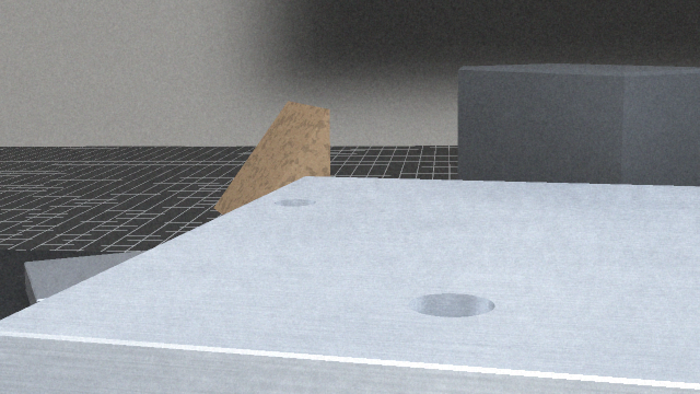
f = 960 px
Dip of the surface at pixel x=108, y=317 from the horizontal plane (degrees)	0
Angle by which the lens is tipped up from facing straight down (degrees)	80
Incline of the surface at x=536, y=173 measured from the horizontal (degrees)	90
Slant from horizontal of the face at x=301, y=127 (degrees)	52
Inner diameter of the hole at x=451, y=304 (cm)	1.4
